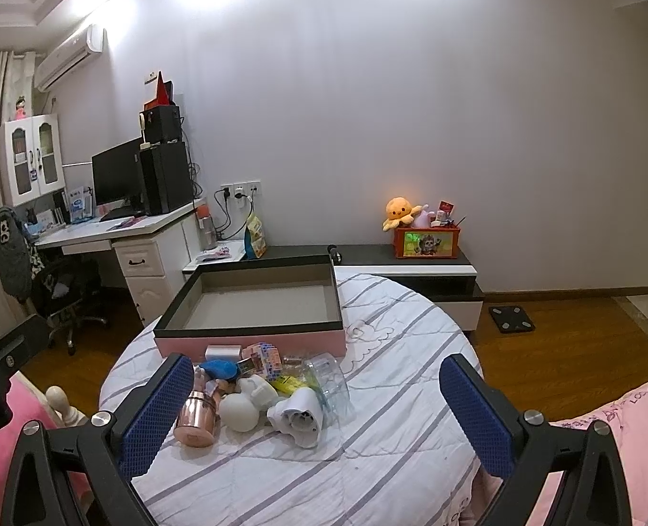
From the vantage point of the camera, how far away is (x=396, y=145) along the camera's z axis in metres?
1.411

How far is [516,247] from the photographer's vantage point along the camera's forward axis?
1.520m

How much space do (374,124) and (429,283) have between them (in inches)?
33.05

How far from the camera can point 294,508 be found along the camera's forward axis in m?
0.192

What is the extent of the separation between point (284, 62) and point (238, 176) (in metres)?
0.702

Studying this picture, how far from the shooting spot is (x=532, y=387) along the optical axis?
3.320 feet

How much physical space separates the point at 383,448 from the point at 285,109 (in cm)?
154.0

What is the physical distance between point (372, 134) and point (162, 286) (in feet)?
4.277

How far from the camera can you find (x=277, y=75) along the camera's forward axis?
131.9 cm

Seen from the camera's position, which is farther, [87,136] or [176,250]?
[87,136]

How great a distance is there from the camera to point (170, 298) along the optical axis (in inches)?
51.80

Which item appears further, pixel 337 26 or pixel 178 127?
pixel 178 127

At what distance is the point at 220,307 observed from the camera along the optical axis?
520 mm

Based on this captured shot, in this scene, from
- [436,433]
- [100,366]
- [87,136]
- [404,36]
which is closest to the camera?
[436,433]

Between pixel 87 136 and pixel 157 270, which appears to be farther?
pixel 87 136

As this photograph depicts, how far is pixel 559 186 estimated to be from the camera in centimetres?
132.3

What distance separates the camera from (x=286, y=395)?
1.080 ft

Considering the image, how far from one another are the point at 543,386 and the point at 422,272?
0.837 meters

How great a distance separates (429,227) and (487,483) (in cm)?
130.1

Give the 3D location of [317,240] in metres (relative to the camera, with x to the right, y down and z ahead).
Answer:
(-0.036, -0.128, 1.663)

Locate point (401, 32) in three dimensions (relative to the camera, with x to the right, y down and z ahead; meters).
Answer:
(0.417, -1.212, 1.149)

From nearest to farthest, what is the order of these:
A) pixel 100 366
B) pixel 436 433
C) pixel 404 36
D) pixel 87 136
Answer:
pixel 436 433
pixel 404 36
pixel 100 366
pixel 87 136

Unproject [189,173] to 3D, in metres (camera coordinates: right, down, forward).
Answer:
(-0.798, -0.541, 1.572)
